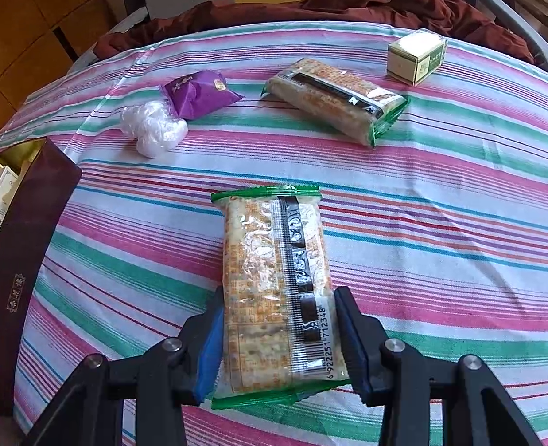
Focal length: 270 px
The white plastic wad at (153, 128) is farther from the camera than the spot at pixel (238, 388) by eighty-nine millimetres.
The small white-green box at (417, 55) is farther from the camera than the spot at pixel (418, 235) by thirty-one millimetres.
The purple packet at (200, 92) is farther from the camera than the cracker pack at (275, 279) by eighty-four millimetres.
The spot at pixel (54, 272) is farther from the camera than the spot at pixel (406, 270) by thirty-nine millimetres.
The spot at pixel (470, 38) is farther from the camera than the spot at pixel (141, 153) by one hundred eleven millimetres.
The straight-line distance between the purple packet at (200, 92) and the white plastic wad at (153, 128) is forty-eight millimetres.
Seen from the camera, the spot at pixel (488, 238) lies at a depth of one hundred twenty-five millimetres.
